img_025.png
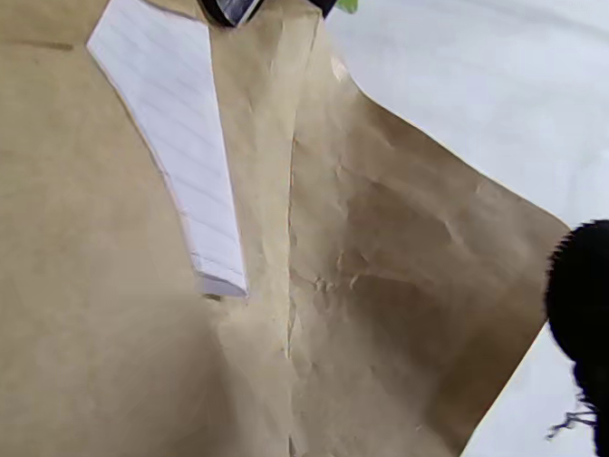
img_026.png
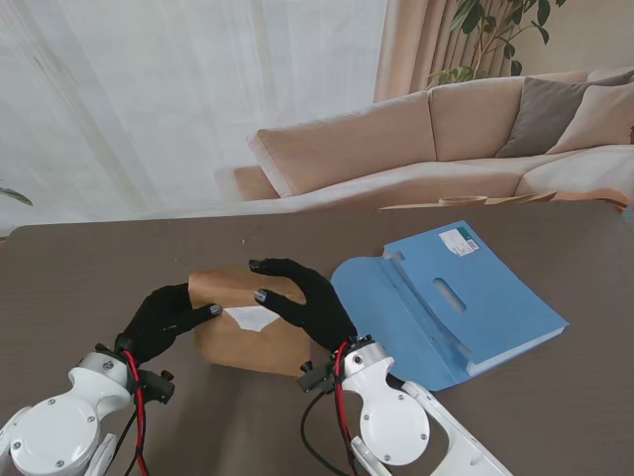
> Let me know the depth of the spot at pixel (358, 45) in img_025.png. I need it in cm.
79.0 centimeters
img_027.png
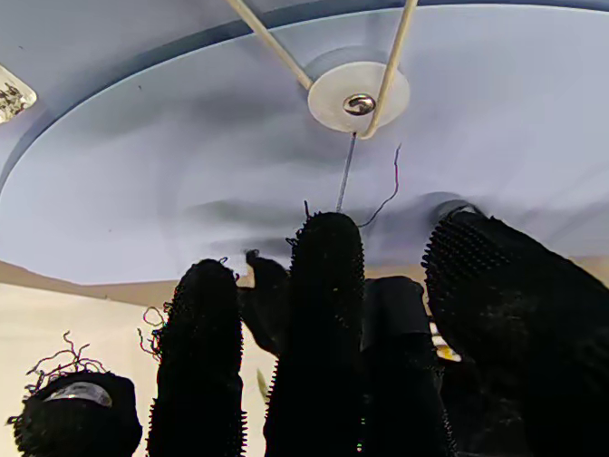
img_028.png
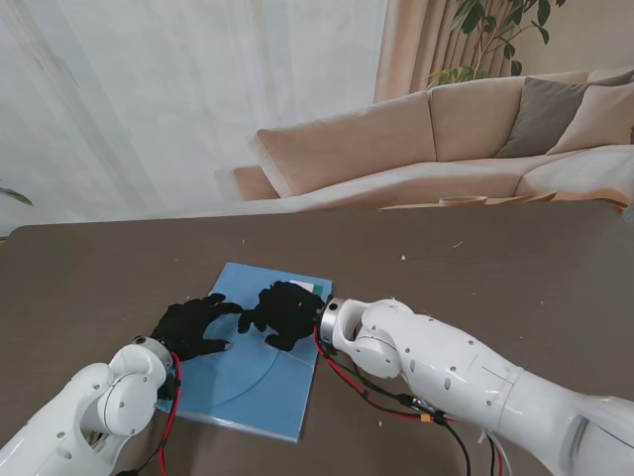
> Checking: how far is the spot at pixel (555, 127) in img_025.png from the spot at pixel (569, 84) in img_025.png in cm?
11.7 centimeters
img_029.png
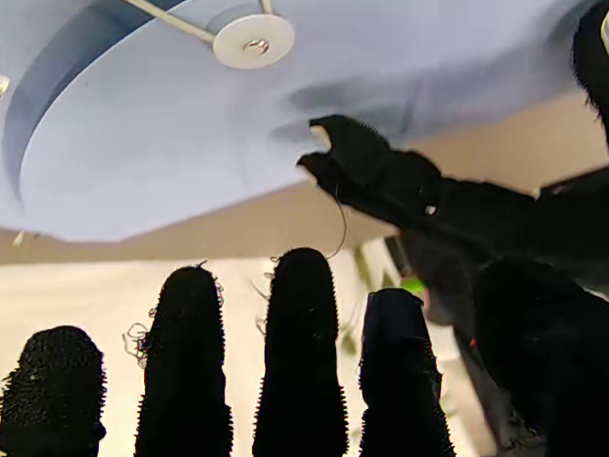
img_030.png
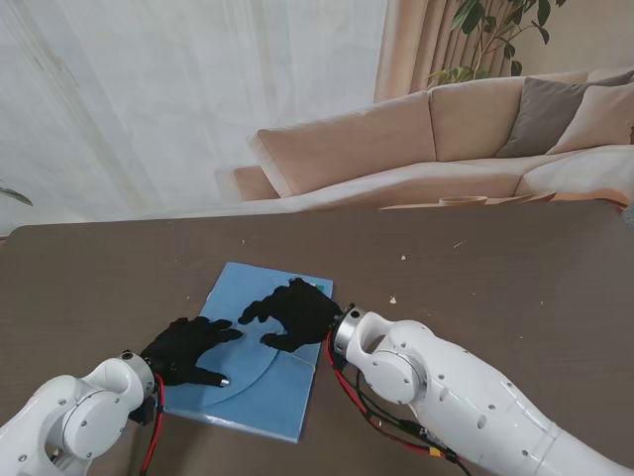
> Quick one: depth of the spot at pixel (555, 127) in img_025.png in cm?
82.1 centimeters
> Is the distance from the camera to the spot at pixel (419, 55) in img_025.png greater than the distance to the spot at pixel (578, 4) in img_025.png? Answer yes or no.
No
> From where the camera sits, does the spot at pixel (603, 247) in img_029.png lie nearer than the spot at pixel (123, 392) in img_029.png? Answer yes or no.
Yes
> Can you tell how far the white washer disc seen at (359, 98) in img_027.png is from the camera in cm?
13.0 centimeters
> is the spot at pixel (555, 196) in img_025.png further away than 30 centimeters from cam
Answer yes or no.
Yes
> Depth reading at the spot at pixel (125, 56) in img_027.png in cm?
11.7 centimeters
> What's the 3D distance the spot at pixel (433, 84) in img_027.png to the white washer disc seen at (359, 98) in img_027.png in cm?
1.9 centimeters
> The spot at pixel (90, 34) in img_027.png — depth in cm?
10.9 centimeters
